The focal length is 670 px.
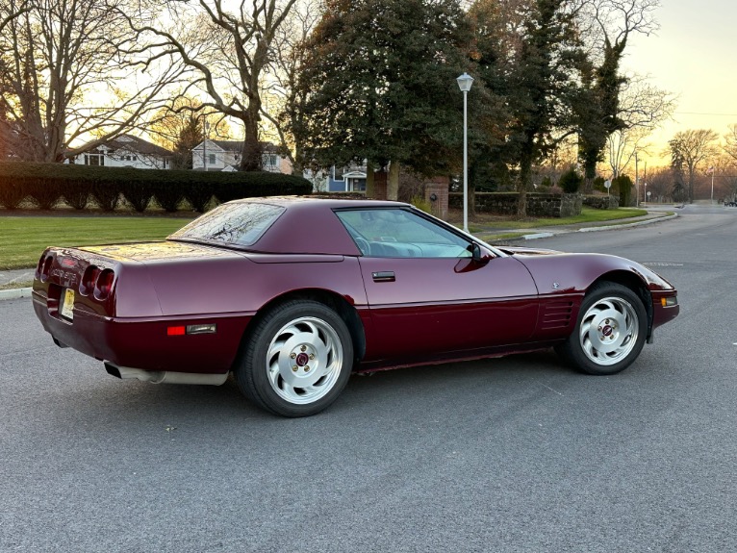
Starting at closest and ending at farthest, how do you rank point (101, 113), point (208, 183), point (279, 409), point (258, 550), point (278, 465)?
point (258, 550)
point (278, 465)
point (279, 409)
point (208, 183)
point (101, 113)

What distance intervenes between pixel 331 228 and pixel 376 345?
85cm

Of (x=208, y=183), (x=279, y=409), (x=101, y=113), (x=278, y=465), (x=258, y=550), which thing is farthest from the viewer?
(x=101, y=113)

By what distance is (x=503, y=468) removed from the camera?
11.3 ft

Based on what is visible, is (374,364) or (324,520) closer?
(324,520)

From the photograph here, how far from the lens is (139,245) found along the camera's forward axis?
4.75 meters

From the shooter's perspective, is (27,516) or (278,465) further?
(278,465)

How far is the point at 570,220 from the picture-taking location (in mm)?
32594

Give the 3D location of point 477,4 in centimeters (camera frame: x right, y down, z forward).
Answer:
(490, -1222, 2991)

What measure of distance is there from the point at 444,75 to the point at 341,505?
2128cm

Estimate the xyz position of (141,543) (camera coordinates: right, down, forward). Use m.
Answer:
(-0.90, 1.06, 2.65)

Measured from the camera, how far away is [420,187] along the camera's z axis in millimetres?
34469

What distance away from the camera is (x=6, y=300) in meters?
9.40

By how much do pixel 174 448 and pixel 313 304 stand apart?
1171mm

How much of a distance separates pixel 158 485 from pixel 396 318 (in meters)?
1.86

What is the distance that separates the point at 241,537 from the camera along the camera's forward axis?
271 centimetres

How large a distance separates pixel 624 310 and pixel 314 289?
8.67 ft

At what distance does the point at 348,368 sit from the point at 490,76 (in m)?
26.6

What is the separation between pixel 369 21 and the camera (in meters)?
22.8

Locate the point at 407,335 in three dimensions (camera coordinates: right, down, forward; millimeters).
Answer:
(263, 396, 4492)

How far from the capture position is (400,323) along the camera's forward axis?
14.6ft

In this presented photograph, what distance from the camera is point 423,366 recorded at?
18.3 feet

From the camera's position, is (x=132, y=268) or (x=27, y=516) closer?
(x=27, y=516)
